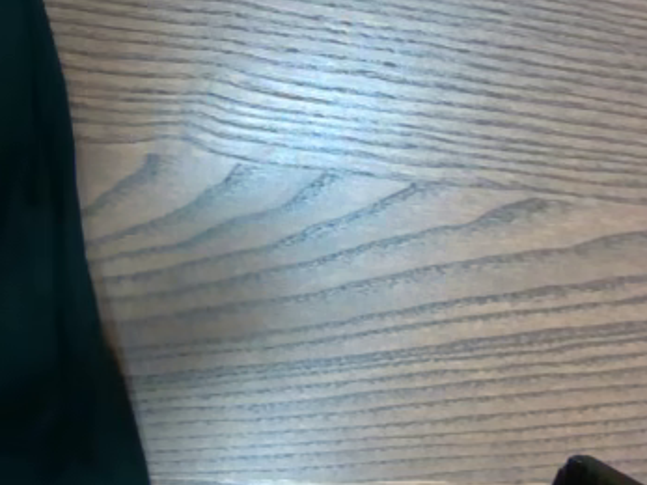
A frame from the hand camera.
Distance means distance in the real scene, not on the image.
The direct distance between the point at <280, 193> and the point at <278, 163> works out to 11 millimetres.
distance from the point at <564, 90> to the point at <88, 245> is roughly 183 millimetres
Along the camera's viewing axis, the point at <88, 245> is 203 millimetres out.
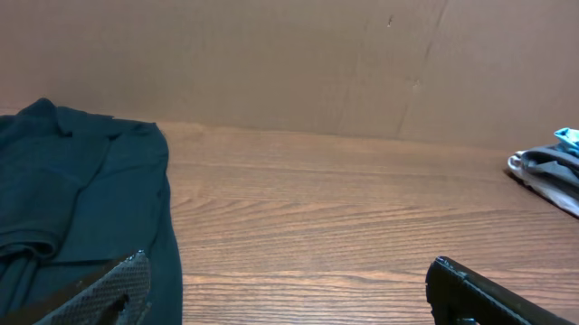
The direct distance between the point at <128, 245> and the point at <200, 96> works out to 349 millimetres.
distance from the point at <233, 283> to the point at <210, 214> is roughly 107 millimetres
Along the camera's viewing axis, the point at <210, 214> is 368 millimetres out.
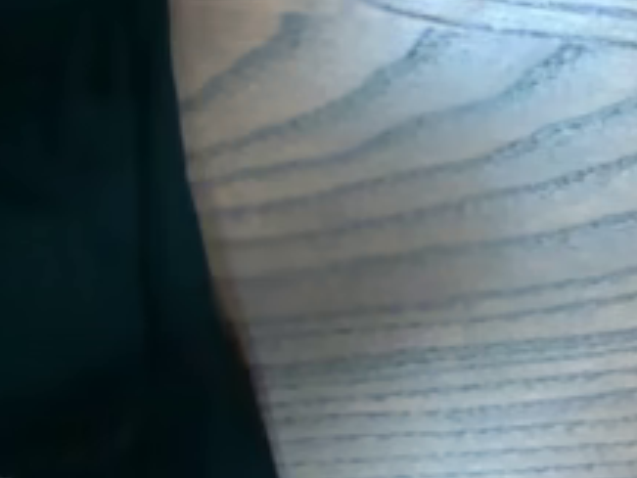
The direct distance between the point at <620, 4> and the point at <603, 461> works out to 112 millimetres.
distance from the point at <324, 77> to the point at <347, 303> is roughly 52 millimetres
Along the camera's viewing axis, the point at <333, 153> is 215 millimetres out.
